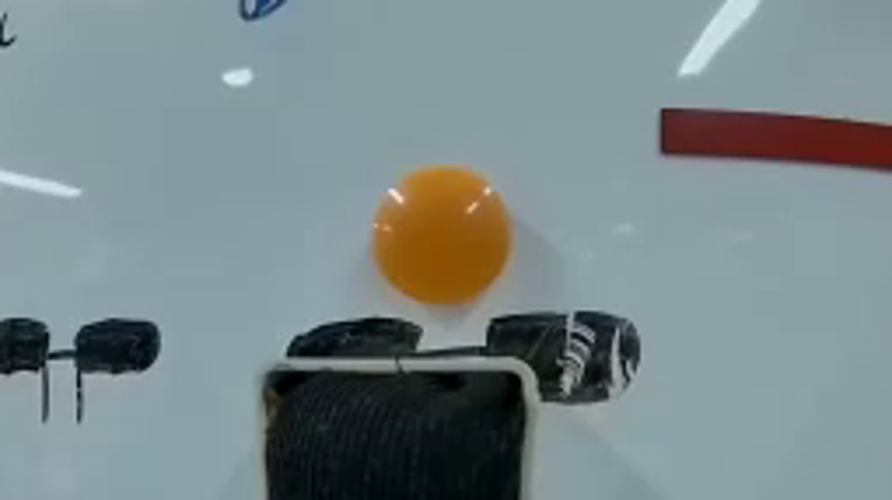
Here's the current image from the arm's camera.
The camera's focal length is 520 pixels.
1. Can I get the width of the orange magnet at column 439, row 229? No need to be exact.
Close to 0.03 m.
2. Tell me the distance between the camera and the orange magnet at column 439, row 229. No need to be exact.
Somewhere near 0.11 m.
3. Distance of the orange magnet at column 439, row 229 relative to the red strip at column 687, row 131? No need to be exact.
It's about 0.06 m.
